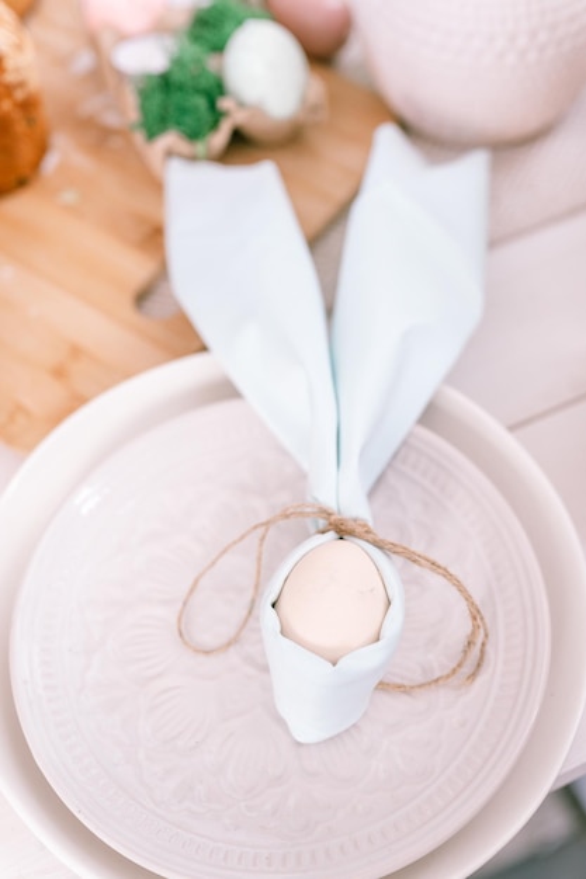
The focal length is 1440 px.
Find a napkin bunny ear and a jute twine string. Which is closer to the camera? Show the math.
Napkin bunny ear: pixel (402, 301), depth ≈ 63.0 cm
Jute twine string: pixel (374, 539), depth ≈ 55.5 cm
Depths: 55.5 < 63.0
Answer: jute twine string
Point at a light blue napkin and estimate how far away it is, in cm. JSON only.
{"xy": [342, 360], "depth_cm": 62.7}
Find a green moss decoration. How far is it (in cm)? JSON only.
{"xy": [180, 96], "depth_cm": 73.6}
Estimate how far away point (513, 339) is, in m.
0.69
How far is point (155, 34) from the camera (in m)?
0.77
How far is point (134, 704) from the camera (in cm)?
57.5
